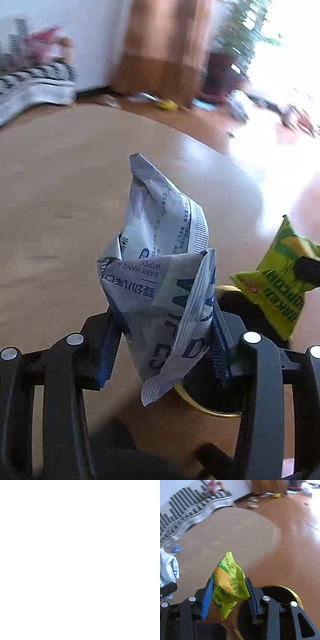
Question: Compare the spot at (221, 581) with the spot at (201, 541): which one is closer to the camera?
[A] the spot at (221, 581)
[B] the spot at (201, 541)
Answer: [A]

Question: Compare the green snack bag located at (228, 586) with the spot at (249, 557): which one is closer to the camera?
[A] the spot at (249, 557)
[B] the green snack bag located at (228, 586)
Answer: [B]

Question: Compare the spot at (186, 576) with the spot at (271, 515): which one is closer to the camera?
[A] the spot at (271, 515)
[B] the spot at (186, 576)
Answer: [B]

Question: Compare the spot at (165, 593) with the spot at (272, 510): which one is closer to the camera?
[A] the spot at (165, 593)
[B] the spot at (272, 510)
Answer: [A]

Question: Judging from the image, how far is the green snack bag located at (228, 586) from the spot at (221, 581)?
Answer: 1.1 cm

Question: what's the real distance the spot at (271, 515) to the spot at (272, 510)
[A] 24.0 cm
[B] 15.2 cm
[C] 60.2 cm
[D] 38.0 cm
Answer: [B]

